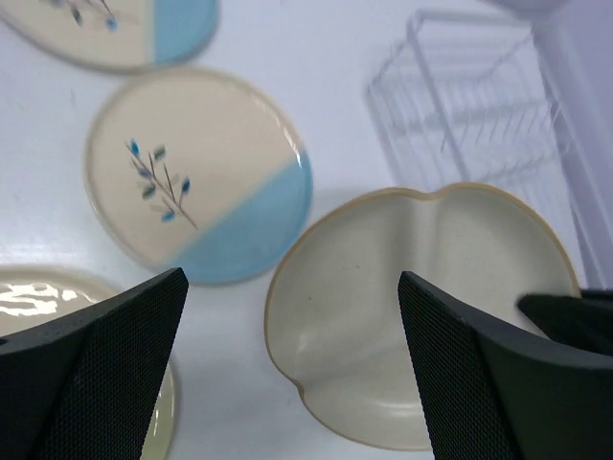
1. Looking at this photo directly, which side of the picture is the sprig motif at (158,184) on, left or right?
left
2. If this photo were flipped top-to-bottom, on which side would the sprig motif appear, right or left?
left
